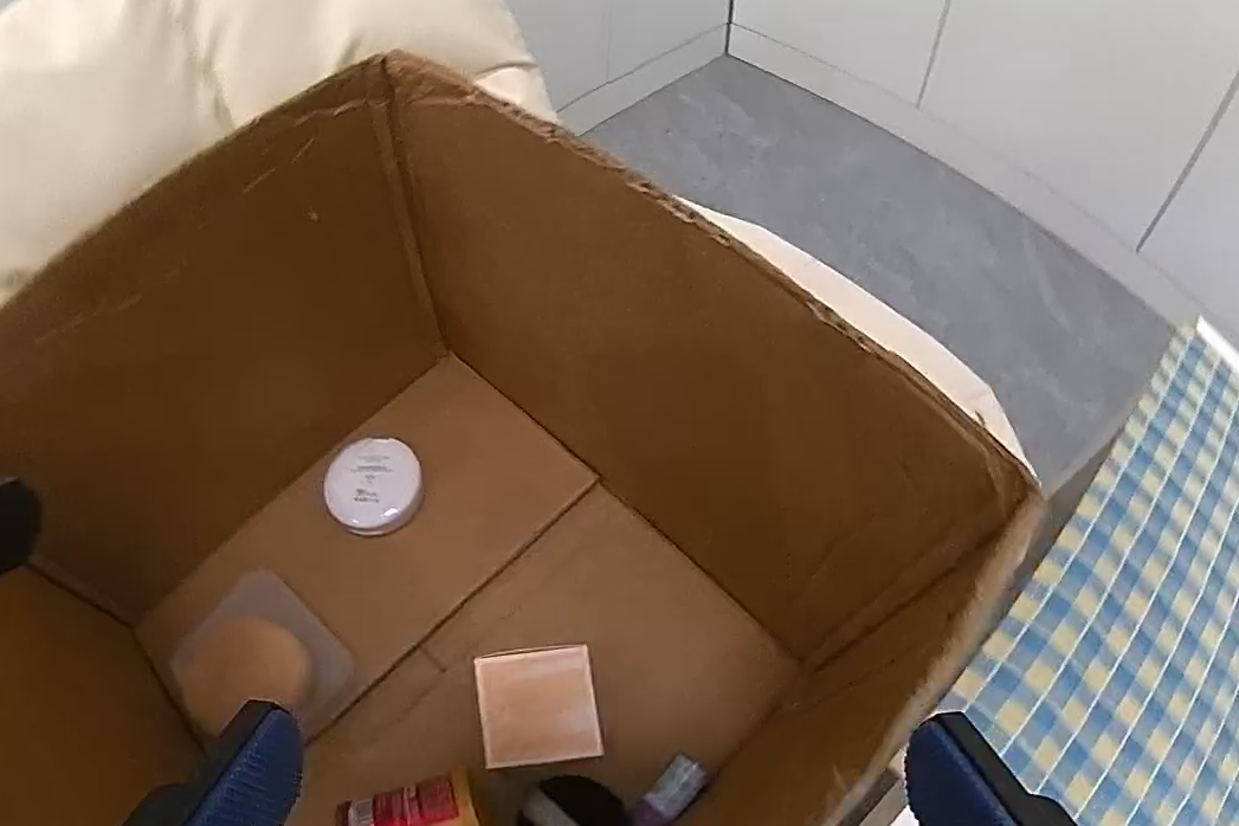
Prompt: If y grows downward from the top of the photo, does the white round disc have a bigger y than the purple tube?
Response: no

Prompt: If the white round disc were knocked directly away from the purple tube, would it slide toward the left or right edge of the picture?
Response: left

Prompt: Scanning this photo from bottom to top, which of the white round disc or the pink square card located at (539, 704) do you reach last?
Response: the white round disc

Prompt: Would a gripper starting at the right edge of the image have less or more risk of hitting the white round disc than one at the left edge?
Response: less

